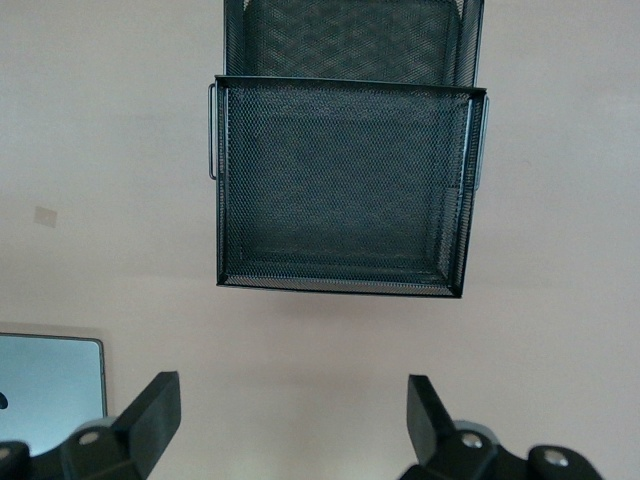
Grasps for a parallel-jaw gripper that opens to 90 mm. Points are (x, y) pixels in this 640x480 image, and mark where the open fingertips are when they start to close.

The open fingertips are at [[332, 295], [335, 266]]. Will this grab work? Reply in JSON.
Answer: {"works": true}

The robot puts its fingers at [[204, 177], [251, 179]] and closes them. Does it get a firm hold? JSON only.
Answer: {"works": true}

